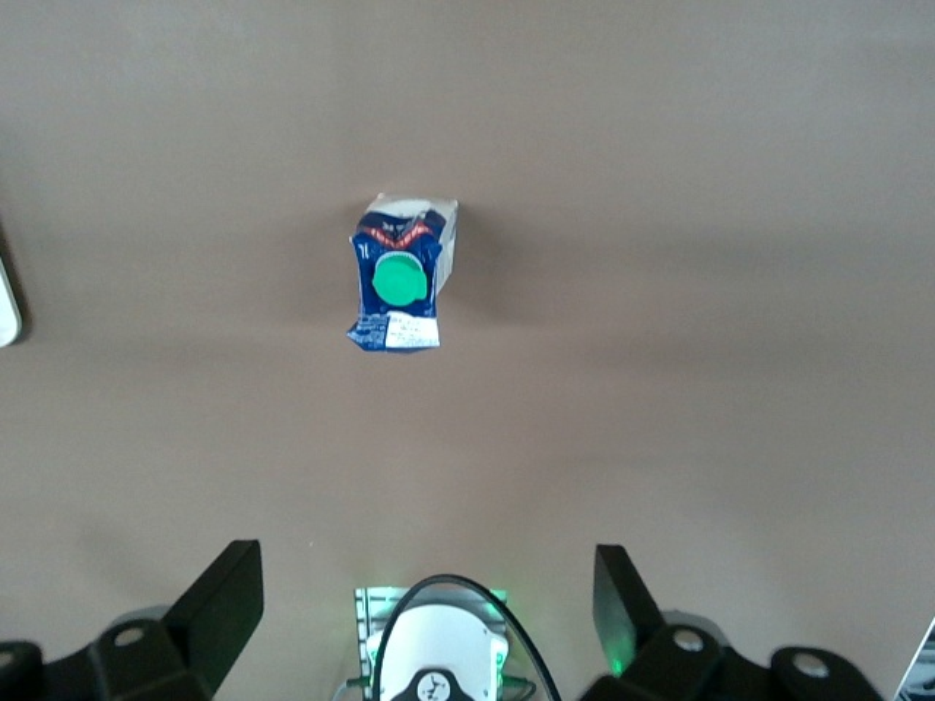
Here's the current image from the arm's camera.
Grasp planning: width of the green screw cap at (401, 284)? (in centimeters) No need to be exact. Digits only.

3

